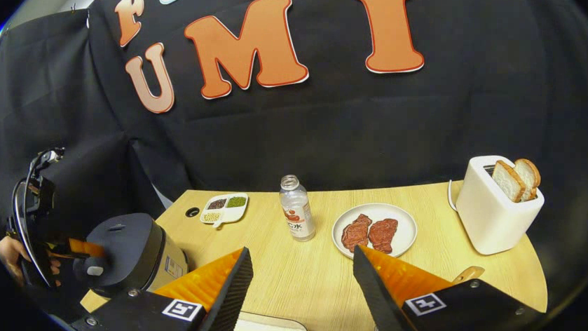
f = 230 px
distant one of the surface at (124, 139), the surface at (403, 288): The surface at (124, 139)
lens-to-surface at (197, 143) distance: 799 mm
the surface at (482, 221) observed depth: 316 mm
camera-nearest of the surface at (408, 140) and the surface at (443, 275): The surface at (443, 275)
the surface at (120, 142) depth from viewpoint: 830 mm
